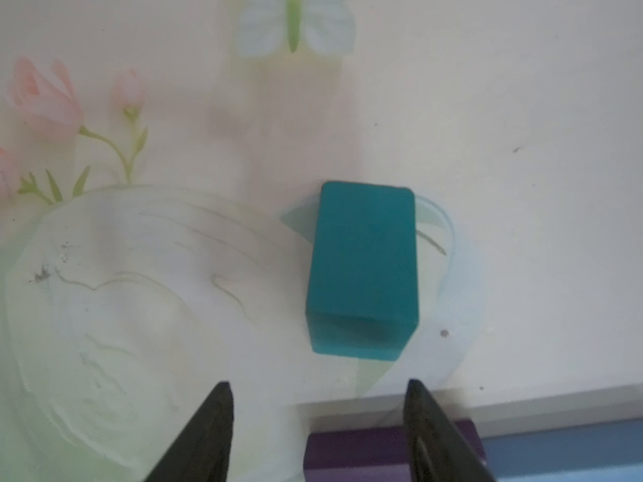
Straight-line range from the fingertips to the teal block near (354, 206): 55 millimeters.
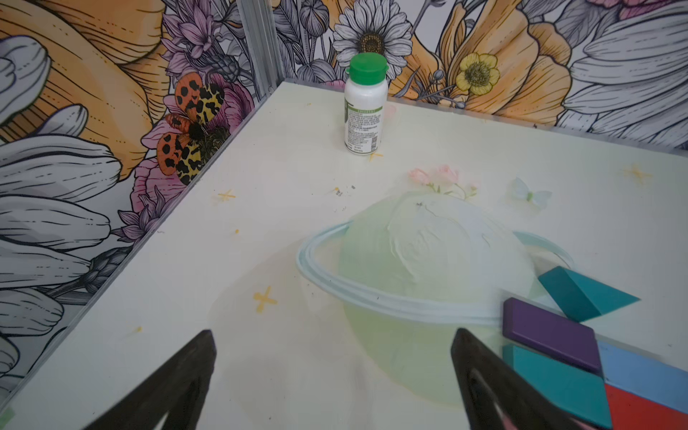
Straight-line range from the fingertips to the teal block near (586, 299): 233 millimeters.
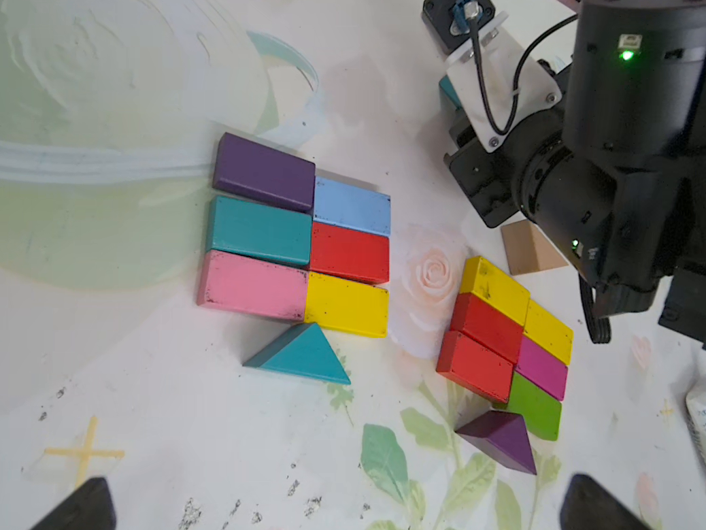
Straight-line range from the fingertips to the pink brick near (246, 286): 172 millimeters.
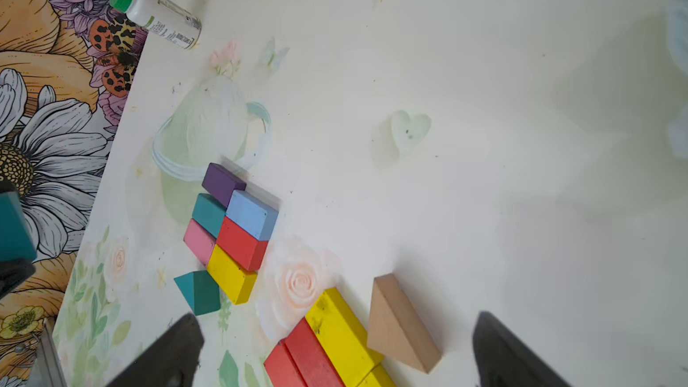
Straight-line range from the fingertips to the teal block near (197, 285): 275 millimeters.
